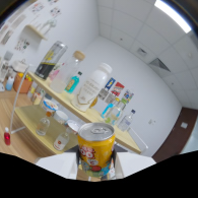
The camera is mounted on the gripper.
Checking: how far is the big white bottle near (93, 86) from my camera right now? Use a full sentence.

From the viewpoint of this photo, the big white bottle near (93, 86) is 0.23 metres away.

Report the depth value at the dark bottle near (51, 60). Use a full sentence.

The camera's distance to the dark bottle near (51, 60) comes out to 0.24 metres.

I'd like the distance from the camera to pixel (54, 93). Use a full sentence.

From the lens, pixel (54, 93) is about 0.22 metres away.

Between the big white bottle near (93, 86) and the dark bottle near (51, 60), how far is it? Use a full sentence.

The Euclidean distance from the dark bottle near (51, 60) to the big white bottle near (93, 86) measures 0.17 metres.

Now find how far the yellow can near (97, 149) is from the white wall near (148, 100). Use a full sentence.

The direct distance between the white wall near (148, 100) and the yellow can near (97, 149) works out to 2.34 metres.

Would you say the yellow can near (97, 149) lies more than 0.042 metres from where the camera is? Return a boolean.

true

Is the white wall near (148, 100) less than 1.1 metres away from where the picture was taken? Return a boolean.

false

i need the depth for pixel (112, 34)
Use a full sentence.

Measured from the camera, pixel (112, 34) is 1.73 metres away.

